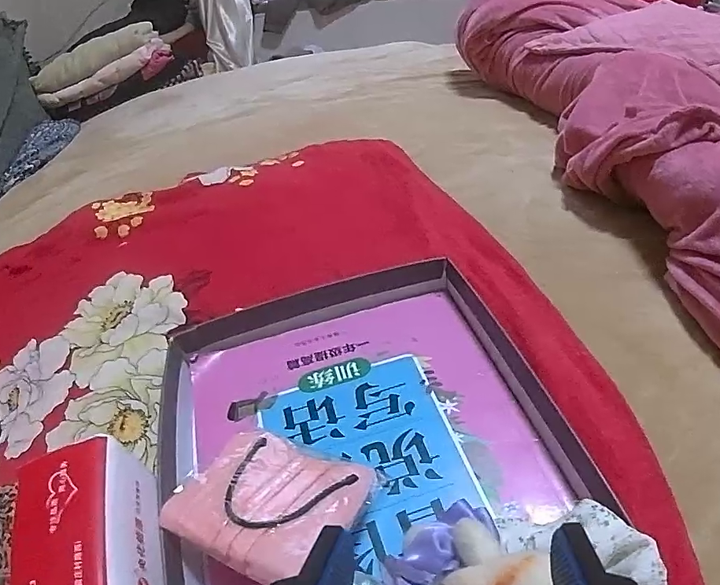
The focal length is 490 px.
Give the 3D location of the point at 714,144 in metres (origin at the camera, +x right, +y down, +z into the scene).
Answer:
(0.306, -0.160, 0.342)

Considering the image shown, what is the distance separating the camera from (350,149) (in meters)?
0.670

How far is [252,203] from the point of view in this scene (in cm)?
57.7

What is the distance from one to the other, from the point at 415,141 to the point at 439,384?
510 mm

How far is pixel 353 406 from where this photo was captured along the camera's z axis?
30.7 cm

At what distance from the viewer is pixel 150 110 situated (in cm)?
132.2

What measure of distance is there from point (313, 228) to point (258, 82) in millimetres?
1012

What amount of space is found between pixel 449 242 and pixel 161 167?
2.008 feet

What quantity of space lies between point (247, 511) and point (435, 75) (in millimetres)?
1142

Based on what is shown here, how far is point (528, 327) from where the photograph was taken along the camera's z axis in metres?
0.341

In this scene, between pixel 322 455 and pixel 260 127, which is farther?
pixel 260 127

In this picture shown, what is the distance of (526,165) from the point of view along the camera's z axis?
0.630 metres

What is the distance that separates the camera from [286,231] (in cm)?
51.8

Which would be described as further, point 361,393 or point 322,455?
point 361,393

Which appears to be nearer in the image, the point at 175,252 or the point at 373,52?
the point at 175,252

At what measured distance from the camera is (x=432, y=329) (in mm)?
353

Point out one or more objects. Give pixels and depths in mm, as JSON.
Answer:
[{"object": "tray", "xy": [516, 366], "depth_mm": 286}]

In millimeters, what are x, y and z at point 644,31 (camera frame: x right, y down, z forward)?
(426, -474, 624)
